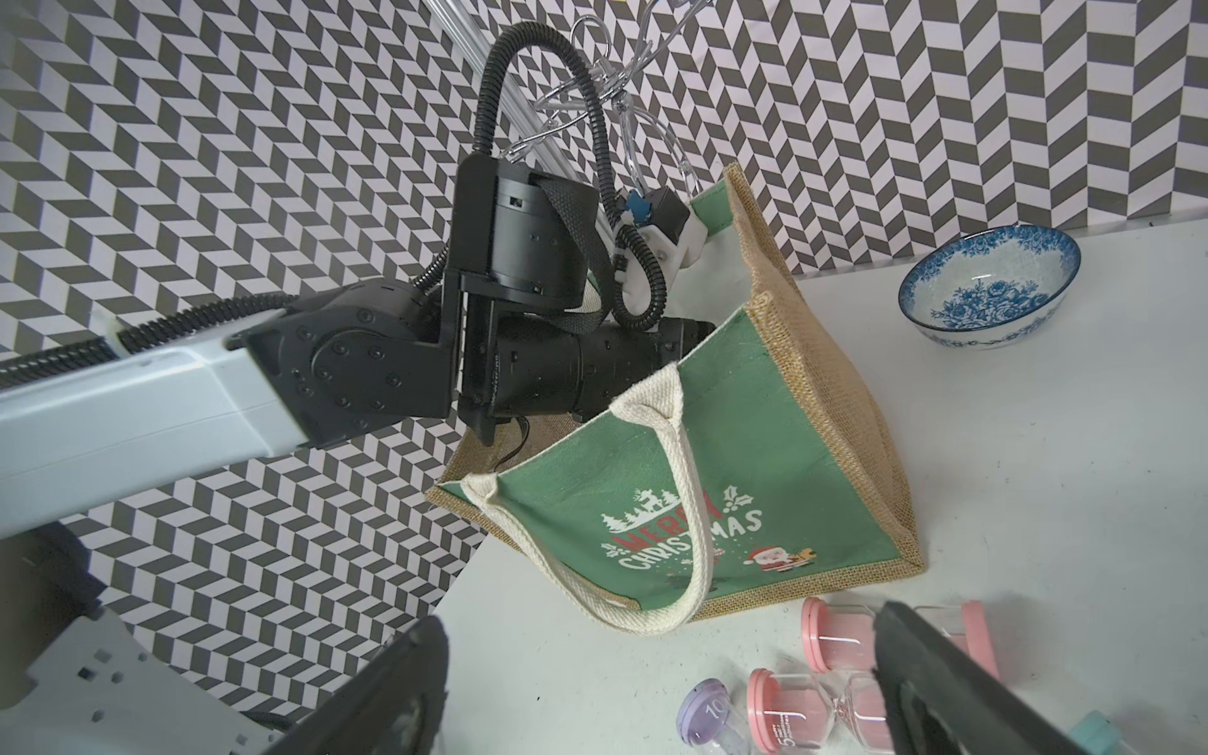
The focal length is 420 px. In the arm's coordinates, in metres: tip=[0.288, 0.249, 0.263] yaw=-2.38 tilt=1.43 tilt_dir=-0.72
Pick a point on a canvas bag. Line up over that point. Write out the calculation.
Canvas bag: pixel (723, 496)
Spot straight below the gripper: below the image
Gap right in the image ≈ -0.011 m
Gap up in the image ≈ 0.126 m
Image right, in the arm's axes = (cos(yaw), sin(yaw)) = (cos(-2.38), sin(-2.38)) = (-0.724, -0.690)
Image up, in the arm's axes = (-sin(yaw), cos(yaw)) = (0.690, -0.724)
Move = gap right × image right + gap up × image up = -0.011 × (-0.724, -0.690) + 0.126 × (0.690, -0.724) = (0.095, -0.084) m
Goal = tip + move = (0.288, 0.249) + (0.095, -0.084) = (0.383, 0.165) m
Distance to move = √(0.095² + (-0.084)²) = 0.127 m
Lined up already (within 0.02 m)? 0.127 ≥ 0.02, so no
